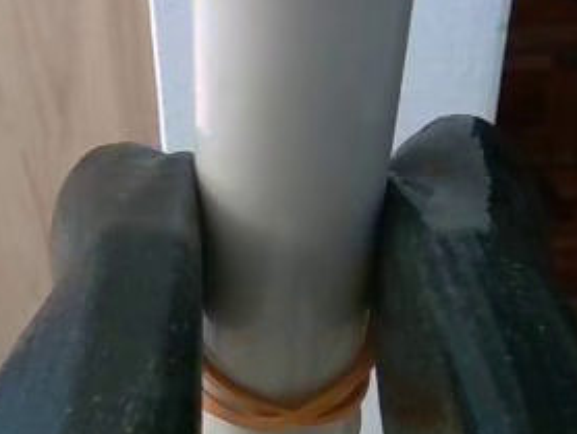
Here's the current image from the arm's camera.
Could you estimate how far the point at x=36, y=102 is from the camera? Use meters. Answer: roughly 0.814 m
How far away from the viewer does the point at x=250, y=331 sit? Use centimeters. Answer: roughly 9.4 cm
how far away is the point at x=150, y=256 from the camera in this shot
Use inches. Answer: roughly 3.0 in
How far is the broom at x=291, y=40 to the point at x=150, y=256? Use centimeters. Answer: roughly 2.3 cm
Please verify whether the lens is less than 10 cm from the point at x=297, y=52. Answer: yep
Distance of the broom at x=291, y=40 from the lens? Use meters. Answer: roughly 0.072 m
